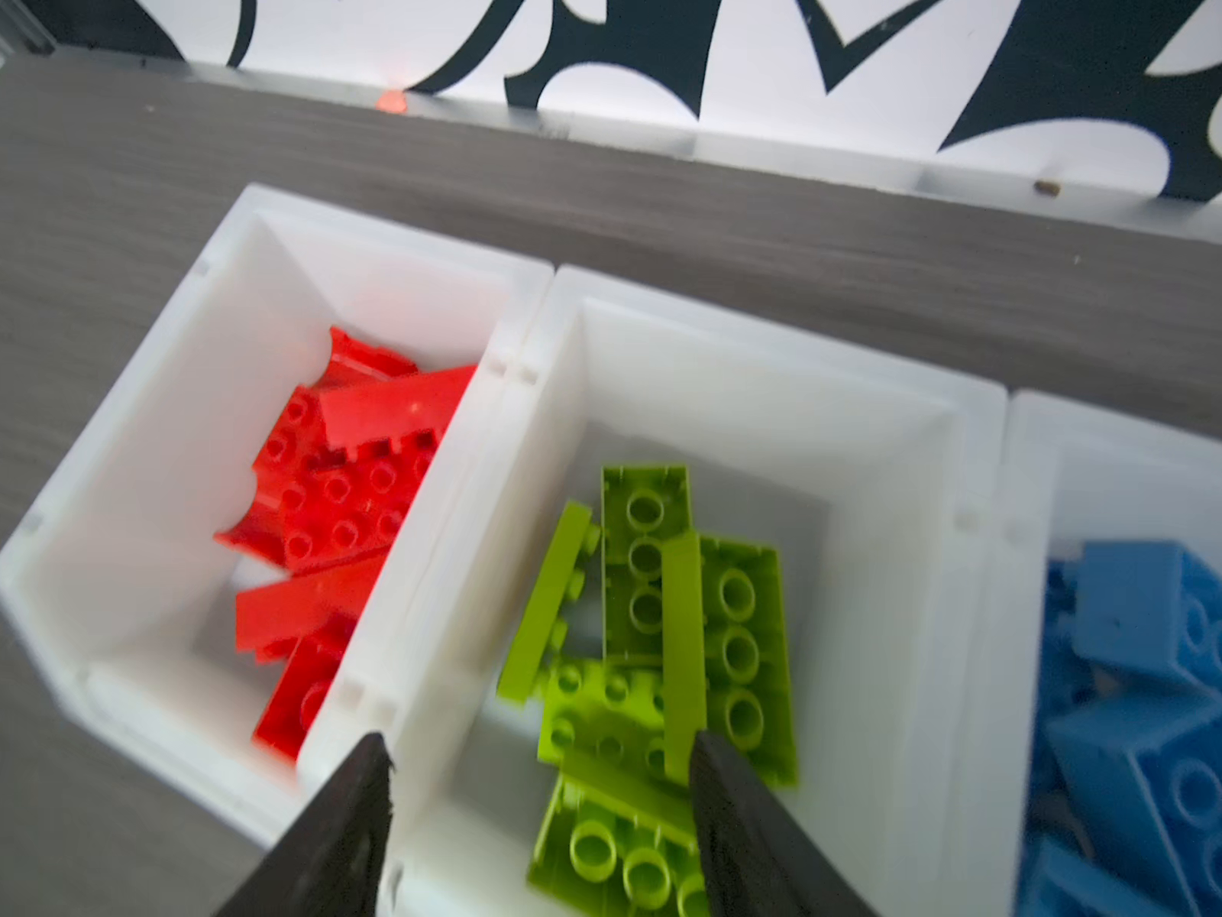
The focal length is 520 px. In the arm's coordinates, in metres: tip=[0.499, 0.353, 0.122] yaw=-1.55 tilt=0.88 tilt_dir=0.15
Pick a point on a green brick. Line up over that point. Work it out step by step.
Green brick: at (644, 494)
Going straight down, the gripper lands at: (579, 730)
Offset right in the picture ≈ 0.026 m
Offset up in the picture ≈ 0.070 m
Picture right, in the arm's axes = (cos(yaw), sin(yaw)) = (cos(-1.55), sin(-1.55)) = (0.021, -1.000)
Picture up, in the arm's axes = (-sin(yaw), cos(yaw)) = (1.000, 0.021)
Move = offset right × picture right + offset up × picture up = 0.026 × (0.021, -1.000) + 0.070 × (1.000, 0.021) = (0.071, -0.025) m
Goal = tip + move = (0.499, 0.353) + (0.071, -0.025) = (0.570, 0.328) m
Distance to move = √(0.071² + (-0.025)²) = 0.075 m
Lined up before the move (within 0.02 m)? 0.075 ≥ 0.02, so no
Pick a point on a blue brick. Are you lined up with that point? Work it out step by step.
Blue brick: at (1067, 886)
Going straight down, the gripper lands at: (579, 730)
Offset right in the picture ≈ 0.110 m
Offset up in the picture ≈ -0.028 m
Picture right, in the arm's axes = (cos(yaw), sin(yaw)) = (cos(-1.55), sin(-1.55)) = (0.021, -1.000)
Picture up, in the arm's axes = (-sin(yaw), cos(yaw)) = (1.000, 0.021)
Move = offset right × picture right + offset up × picture up = 0.110 × (0.021, -1.000) + (-0.028) × (1.000, 0.021) = (-0.026, -0.111) m
Goal = tip + move = (0.499, 0.353) + (-0.026, -0.111) = (0.473, 0.242) m
Distance to move = √((-0.026)² + (-0.111)²) = 0.114 m
Lined up (within 0.02 m)? 0.114 ≥ 0.02, so no
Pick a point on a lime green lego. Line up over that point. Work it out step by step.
Lime green lego: at (578, 536)
Going straight down, the gripper lands at: (579, 730)
Offset right in the picture ≈ 0.002 m
Offset up in the picture ≈ 0.057 m
Picture right, in the arm's axes = (cos(yaw), sin(yaw)) = (cos(-1.55), sin(-1.55)) = (0.021, -1.000)
Picture up, in the arm's axes = (-sin(yaw), cos(yaw)) = (1.000, 0.021)
Move = offset right × picture right + offset up × picture up = 0.002 × (0.021, -1.000) + 0.057 × (1.000, 0.021) = (0.057, -0.001) m
Goal = tip + move = (0.499, 0.353) + (0.057, -0.001) = (0.556, 0.352) m
Distance to move = √(0.057² + (-0.001)²) = 0.057 m
Lined up before the move (within 0.02 m)? 0.057 ≥ 0.02, so no
